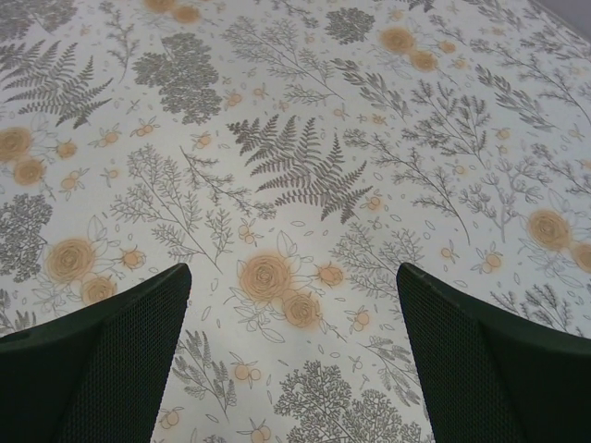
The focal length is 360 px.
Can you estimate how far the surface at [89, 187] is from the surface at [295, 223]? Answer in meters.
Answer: The distance is about 0.198 meters.
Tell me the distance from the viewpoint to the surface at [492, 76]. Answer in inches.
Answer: The surface at [492, 76] sits about 15.9 inches away.
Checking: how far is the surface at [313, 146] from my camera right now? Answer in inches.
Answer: Estimated at 14.3 inches.
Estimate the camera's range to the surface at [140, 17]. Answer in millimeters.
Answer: Approximately 427 millimeters.
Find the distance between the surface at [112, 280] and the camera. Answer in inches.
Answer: The surface at [112, 280] sits about 12.2 inches away.
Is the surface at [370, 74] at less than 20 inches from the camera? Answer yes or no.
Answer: Yes.
